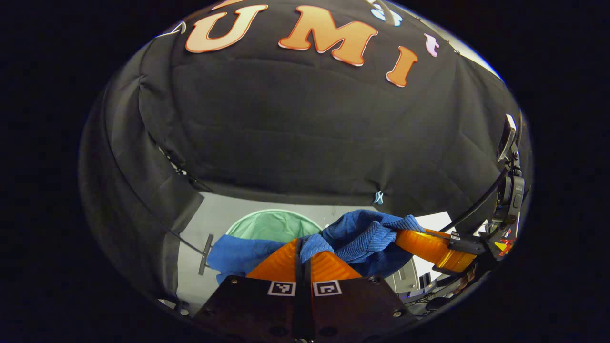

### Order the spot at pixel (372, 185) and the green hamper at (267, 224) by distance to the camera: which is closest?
The green hamper at (267, 224) sits closer.

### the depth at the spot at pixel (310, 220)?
The camera is 54.4cm from the spot at pixel (310, 220).

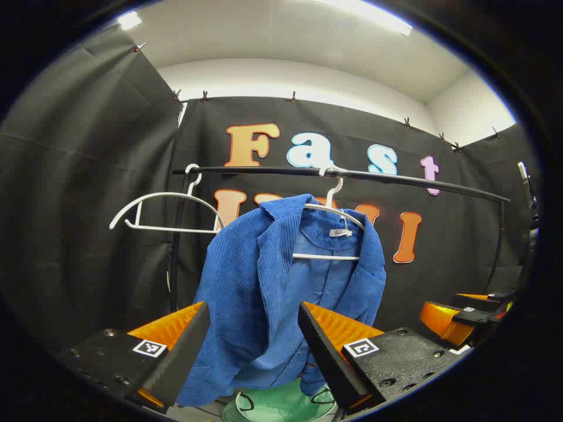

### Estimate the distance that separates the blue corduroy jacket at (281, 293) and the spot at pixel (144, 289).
Close to 84.4cm.

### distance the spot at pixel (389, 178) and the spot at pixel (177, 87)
About 133.6cm.

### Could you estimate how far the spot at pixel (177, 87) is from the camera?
The camera is 83.8cm from the spot at pixel (177, 87).

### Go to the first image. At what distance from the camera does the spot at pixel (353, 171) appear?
The spot at pixel (353, 171) sits about 99.6cm away.

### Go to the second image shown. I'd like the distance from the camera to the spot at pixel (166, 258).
About 81.9cm from the camera.

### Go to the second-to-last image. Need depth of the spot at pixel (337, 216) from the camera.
Its depth is about 116.5cm.

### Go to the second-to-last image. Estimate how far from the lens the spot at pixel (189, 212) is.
That's 79.8cm.

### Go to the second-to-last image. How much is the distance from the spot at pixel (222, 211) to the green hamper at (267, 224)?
~53.6cm

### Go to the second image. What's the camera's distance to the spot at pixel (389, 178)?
Around 31.3cm.

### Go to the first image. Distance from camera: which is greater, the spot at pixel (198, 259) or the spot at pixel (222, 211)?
That would be the spot at pixel (222, 211).

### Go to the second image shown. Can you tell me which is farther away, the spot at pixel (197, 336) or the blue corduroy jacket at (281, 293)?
The blue corduroy jacket at (281, 293) is further away.

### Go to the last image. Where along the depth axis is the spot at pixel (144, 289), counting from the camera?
66.0cm from the camera.

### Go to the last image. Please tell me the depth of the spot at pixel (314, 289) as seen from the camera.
The camera is 36.6cm from the spot at pixel (314, 289).

